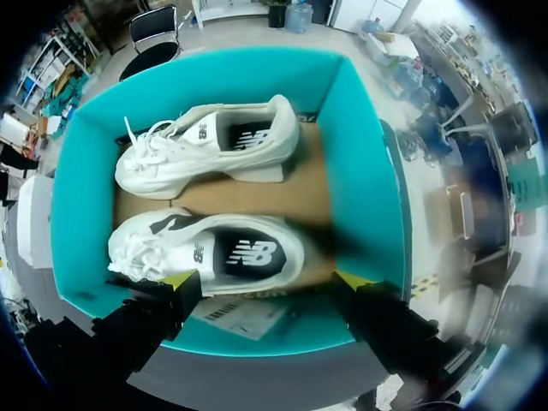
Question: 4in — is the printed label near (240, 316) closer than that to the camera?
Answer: no

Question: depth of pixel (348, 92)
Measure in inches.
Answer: 6.4in or so.

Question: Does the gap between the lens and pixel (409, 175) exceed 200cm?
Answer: no

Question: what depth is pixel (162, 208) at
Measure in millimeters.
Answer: It's roughly 258mm from the lens.

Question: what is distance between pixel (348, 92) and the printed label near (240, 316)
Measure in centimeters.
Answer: ~27.1cm

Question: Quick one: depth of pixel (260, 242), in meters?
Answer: It's about 0.211m away.

